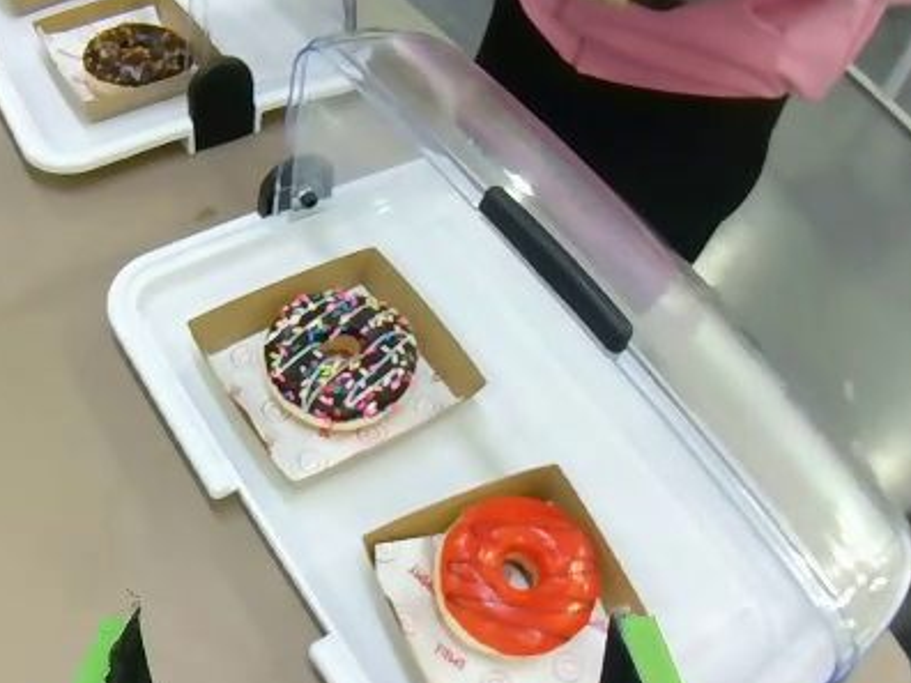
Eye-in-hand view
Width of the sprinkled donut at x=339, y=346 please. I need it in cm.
I'd say 9.1 centimetres.
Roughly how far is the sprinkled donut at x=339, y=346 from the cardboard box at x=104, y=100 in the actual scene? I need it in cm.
Around 30.5 centimetres, point to point.
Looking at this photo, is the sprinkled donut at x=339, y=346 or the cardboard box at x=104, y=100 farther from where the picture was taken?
Probably the cardboard box.
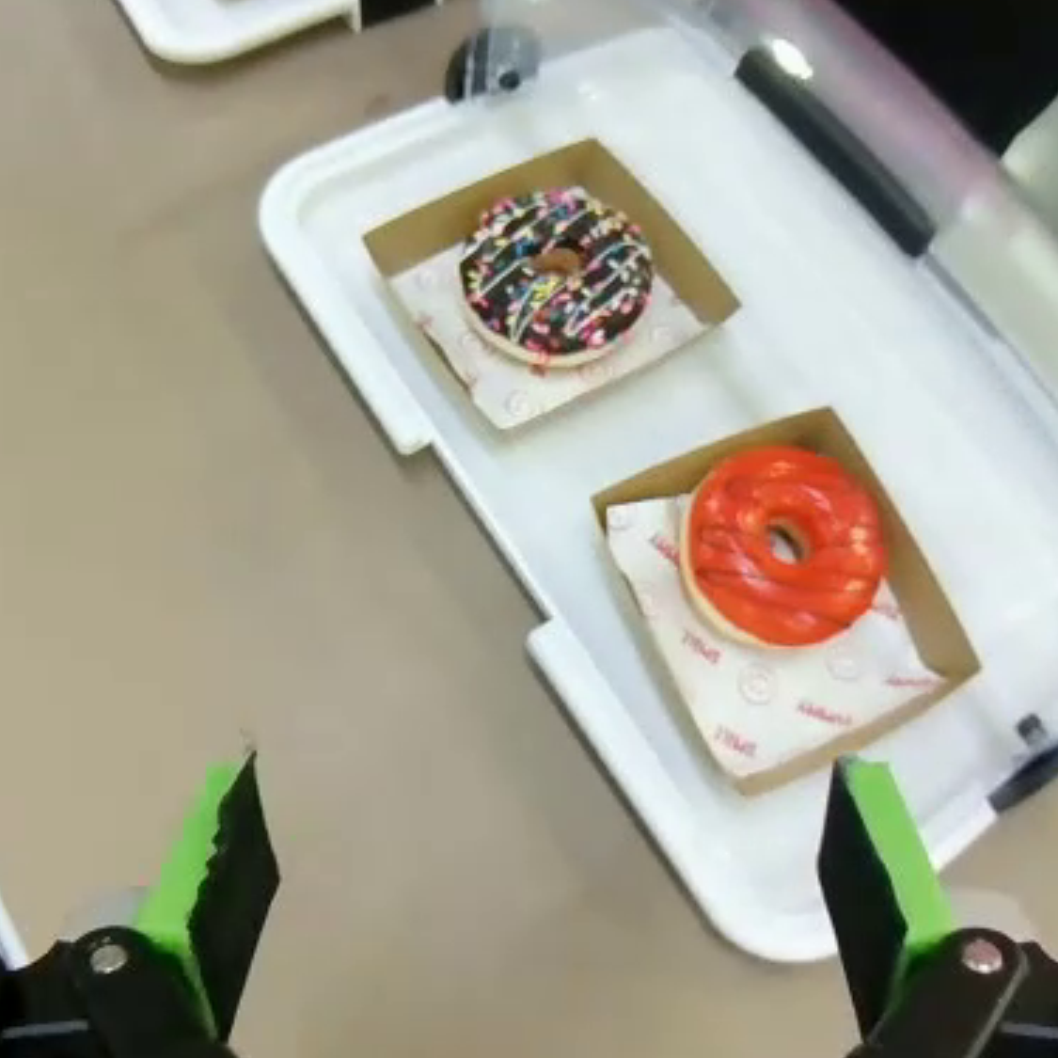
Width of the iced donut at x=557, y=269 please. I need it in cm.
I'd say 9.0 centimetres.
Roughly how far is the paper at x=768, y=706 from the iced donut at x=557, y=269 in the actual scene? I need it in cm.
Around 23.1 centimetres, point to point.
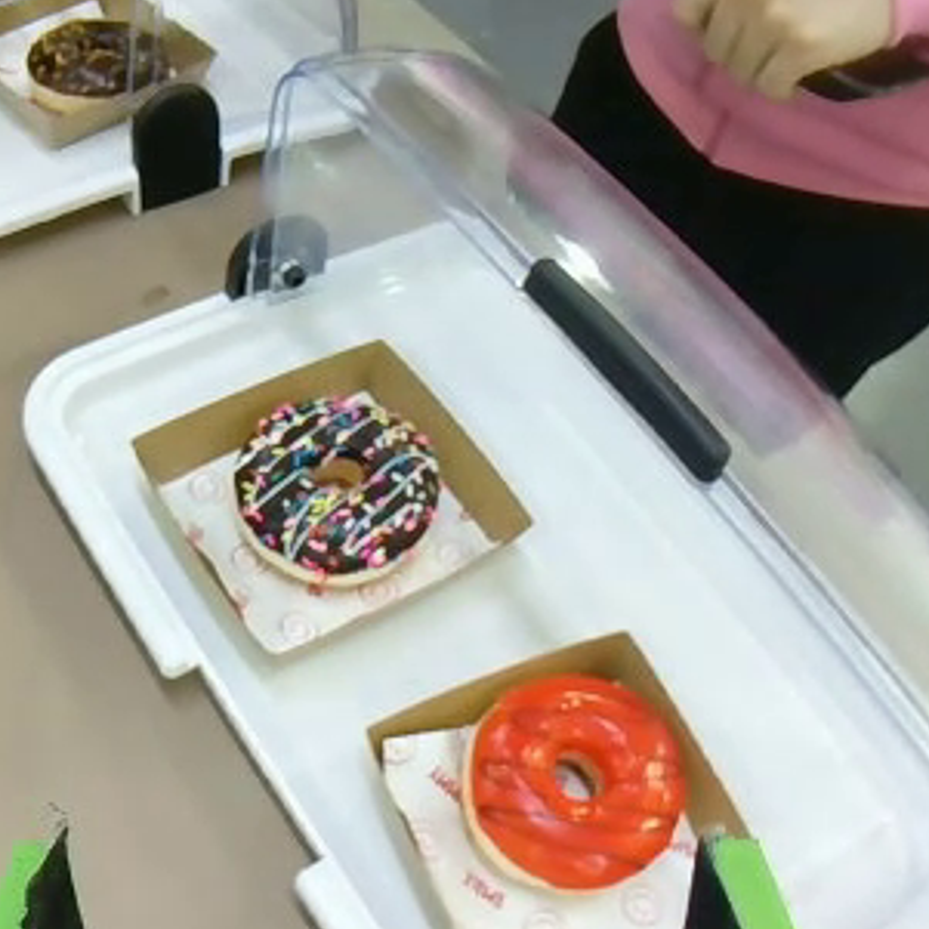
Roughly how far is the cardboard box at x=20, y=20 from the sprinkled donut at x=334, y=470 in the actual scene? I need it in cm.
Around 46.9 centimetres, point to point.
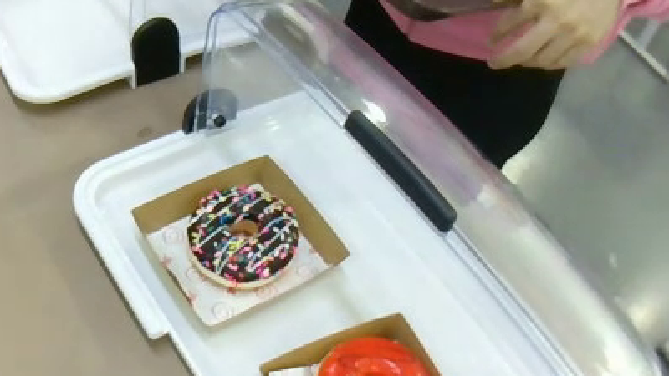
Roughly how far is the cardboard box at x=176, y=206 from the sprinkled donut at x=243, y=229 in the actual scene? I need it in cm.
Around 6.7 centimetres, point to point.
